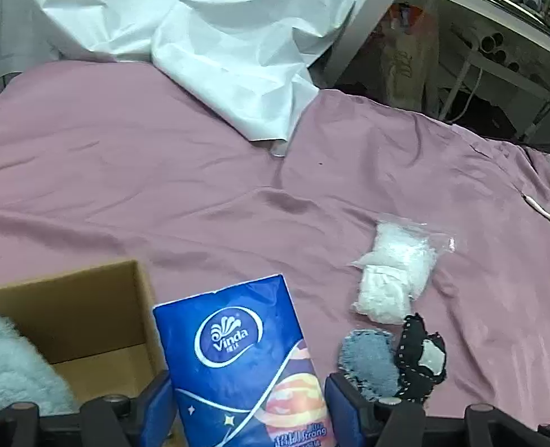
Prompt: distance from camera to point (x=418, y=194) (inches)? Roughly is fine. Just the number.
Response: 19

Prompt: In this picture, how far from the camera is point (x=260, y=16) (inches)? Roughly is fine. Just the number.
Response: 26

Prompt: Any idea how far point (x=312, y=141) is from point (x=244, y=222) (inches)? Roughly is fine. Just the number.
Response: 7

